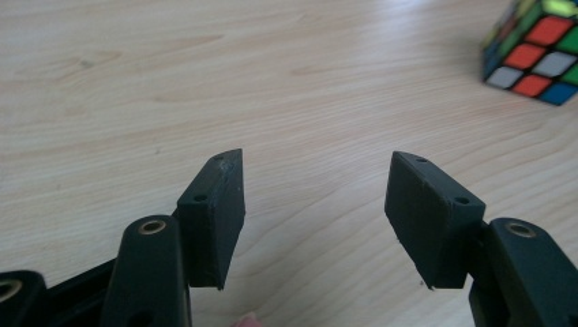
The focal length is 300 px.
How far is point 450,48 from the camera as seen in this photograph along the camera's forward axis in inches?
9.31

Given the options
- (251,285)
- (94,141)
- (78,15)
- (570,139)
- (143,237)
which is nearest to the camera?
(143,237)

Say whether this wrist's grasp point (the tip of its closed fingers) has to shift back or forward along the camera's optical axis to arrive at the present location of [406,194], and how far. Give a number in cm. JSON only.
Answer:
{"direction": "back", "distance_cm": 3.3}

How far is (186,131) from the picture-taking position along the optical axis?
0.567 feet

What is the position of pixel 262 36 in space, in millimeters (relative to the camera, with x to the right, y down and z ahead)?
(-20, -98, 226)

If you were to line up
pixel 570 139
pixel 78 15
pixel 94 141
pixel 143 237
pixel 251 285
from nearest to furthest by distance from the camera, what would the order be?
pixel 143 237 < pixel 251 285 < pixel 94 141 < pixel 570 139 < pixel 78 15

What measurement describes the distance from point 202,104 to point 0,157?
107 millimetres

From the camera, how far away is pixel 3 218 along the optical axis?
0.452ft

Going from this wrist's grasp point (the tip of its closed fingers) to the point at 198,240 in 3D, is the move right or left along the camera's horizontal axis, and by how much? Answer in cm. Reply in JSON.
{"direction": "left", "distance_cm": 3.3}

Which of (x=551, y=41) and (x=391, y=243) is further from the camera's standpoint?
(x=551, y=41)

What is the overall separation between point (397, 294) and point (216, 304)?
0.081 metres

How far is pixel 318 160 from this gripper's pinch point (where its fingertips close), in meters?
0.057

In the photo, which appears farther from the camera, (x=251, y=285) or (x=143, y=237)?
(x=251, y=285)

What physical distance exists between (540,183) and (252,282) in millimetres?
174

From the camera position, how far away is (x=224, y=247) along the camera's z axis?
0.280 feet

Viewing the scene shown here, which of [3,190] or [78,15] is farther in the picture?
[78,15]

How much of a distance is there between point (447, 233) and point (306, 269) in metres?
0.086

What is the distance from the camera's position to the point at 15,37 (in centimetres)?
20.4

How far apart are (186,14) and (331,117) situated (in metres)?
0.149

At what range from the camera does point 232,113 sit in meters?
0.183

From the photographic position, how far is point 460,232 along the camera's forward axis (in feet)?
0.200

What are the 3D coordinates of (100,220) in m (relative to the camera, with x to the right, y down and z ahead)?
(-0.091, 0.027, 0.141)

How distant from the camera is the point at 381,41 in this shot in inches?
9.20

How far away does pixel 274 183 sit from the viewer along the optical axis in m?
0.159

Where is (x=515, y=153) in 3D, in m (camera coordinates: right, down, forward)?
(0.142, -0.007, 0.183)

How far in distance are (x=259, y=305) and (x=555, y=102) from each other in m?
0.240

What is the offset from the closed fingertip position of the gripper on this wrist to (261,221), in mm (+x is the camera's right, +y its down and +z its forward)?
(-24, 21, 34)
